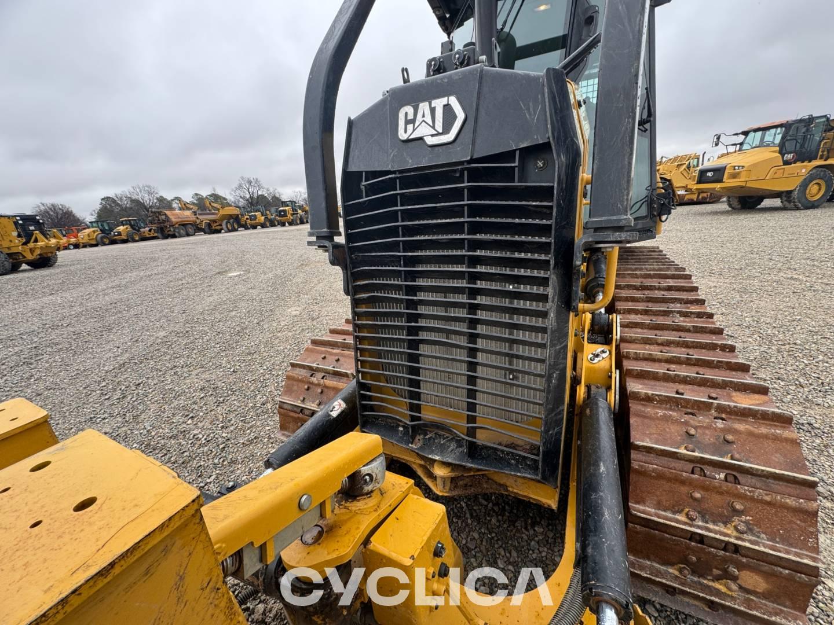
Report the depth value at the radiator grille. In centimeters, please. 171 centimeters
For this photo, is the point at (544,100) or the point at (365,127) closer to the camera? The point at (544,100)
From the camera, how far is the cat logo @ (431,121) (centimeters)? 153 centimeters
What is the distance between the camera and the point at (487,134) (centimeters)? 147 centimeters
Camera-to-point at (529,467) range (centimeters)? 169 centimeters
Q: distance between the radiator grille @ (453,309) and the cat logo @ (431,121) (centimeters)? 66 centimeters
